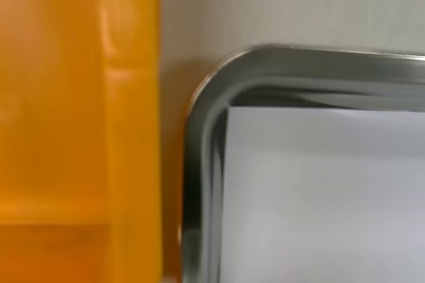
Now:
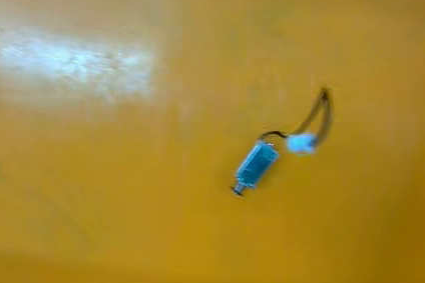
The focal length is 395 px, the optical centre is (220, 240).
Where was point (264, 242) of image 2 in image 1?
out of view
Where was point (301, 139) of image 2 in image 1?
out of view
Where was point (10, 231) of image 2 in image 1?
out of view
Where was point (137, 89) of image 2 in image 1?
out of view
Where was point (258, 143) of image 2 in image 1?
out of view
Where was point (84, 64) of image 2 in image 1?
out of view
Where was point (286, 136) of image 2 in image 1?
out of view
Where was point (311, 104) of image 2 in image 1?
out of view
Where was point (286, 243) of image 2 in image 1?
out of view
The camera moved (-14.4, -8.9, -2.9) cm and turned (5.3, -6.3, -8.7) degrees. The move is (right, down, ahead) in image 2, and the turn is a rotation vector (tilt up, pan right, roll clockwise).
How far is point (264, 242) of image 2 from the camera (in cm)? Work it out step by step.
Same point in image 1: out of view, so can't triangulate
Depth ≈ 20.8 cm
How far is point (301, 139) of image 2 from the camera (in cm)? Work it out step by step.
Same point in image 1: out of view, so can't triangulate
Depth ≈ 19.2 cm
